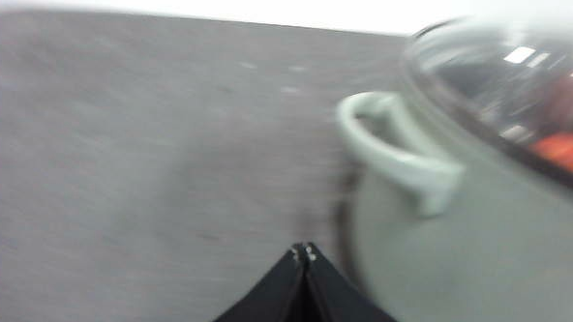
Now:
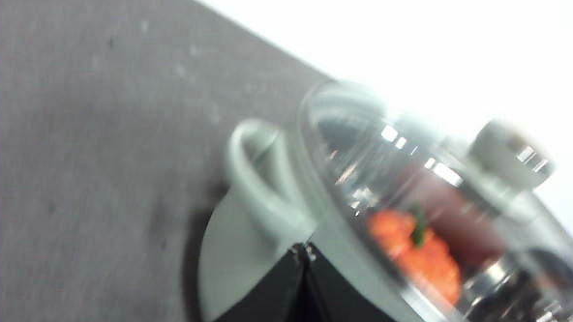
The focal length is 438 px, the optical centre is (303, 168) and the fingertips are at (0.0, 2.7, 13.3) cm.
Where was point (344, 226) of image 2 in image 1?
[502, 158]
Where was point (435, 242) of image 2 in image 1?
out of view
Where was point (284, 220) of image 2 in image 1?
[423, 172]
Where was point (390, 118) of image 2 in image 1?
[517, 38]
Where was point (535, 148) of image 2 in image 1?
out of view
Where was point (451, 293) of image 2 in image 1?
out of view
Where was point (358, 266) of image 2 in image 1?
[533, 194]
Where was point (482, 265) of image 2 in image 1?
out of view
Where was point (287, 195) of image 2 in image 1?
[419, 148]
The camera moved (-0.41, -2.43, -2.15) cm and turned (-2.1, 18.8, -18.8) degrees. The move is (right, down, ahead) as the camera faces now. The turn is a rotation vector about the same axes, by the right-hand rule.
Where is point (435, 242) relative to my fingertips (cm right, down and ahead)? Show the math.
In image 1: out of view, so can't triangulate
Estimated depth ≈ 29.8 cm
Right of the camera = (x - centre x) * depth / focal length = (435 - 303) * 29.8 / 438 = 9.0 cm
Down from the camera = (y - centre y) * depth / focal length = (242 - 168) * 29.8 / 438 = 5.0 cm
Offset = (right, down, depth) - fingertips = (9.0, 5.0, 29.8) - (0.0, 2.7, 13.3) = (9.0, 2.3, 16.5) cm
Would closing now pinch that exact spot? no
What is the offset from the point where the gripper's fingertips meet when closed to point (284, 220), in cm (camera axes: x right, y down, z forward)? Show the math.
In image 1: (423, 172)
Lens distortion: small
Without the rotation = (423, 172) rotated by (2.1, -18.8, 18.8) degrees = (274, 170)
Parallax in y = 170 - 220 = -50 px
Pixels from centre = 170 - 168 = 2 px
Depth = (focal length * move down - pixels from centre * move ahead) / parallax = (438 * (-2.43) - 2 * (-2.15)) / (-50) = (-1064.34 - (-4.3)) / (-50) = -1060.04 / (-50) = 21.2 cm
Right of the camera = (x - centre x) * depth / focal length = (284 - 303) * 21.2 / 438 = -0.9 cm
Down from the camera = (y - centre y) * depth / focal length = (220 - 168) * 21.2 / 438 = 2.5 cm
Offset = (right, down, depth) - fingertips = (-0.9, 2.5, 21.2) - (0.0, 2.7, 13.3) = (-0.9, -0.2, 7.9) cm
Would closing now pinch that exact spot? no
